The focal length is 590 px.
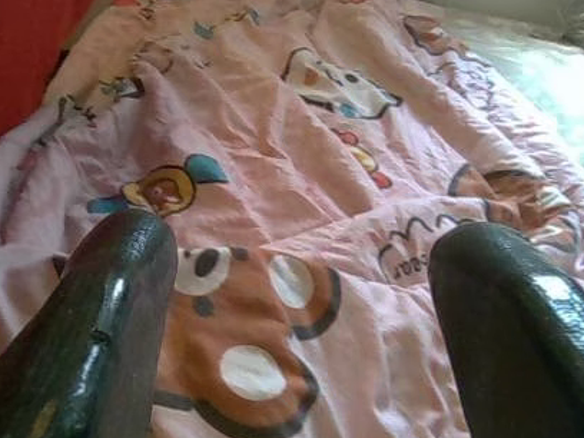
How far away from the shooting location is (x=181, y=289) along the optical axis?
366 mm

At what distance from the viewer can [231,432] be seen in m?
0.33

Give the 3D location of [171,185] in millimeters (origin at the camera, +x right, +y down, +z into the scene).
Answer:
(-122, -34, 573)

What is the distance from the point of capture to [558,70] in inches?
47.40

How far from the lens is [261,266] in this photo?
1.359 feet

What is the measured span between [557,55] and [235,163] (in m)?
0.96

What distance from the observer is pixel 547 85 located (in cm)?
112.5

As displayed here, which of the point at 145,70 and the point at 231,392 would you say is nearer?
the point at 231,392

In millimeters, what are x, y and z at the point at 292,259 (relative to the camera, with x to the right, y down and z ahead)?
(0, 31, 446)

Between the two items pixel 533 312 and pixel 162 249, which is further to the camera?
pixel 162 249

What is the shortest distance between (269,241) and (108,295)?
465mm

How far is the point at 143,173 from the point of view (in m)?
0.59

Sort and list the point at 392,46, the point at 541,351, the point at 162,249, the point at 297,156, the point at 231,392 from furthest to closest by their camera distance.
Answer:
the point at 392,46 > the point at 297,156 > the point at 231,392 > the point at 162,249 > the point at 541,351

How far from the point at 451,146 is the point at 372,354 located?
0.45 metres

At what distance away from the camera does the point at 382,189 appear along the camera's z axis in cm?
67.9

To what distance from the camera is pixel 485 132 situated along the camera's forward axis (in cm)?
80.9

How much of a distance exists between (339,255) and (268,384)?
0.17 metres

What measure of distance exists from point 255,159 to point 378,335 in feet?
0.92

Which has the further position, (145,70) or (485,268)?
(145,70)

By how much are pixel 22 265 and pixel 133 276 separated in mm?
314

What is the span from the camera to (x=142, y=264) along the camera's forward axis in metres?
0.09

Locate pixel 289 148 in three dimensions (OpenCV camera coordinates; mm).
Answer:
(-3, -84, 684)

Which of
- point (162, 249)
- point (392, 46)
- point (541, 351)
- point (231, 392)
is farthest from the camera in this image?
point (392, 46)
